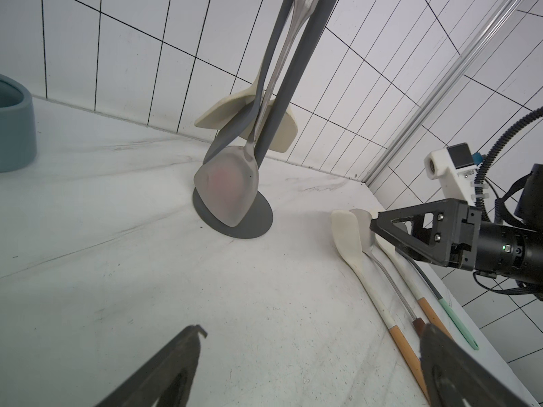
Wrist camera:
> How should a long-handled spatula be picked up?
Grip it by the handle.
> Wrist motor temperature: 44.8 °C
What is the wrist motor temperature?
44.8 °C
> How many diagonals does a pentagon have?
A pentagon has five diagonals.
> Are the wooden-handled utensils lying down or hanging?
Lying
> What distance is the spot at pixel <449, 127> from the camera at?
24.8 inches
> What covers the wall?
The wall is covered in white tiles with dark grout lines.
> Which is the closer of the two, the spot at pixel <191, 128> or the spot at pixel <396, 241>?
the spot at pixel <396, 241>
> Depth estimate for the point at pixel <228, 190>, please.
13.4 inches
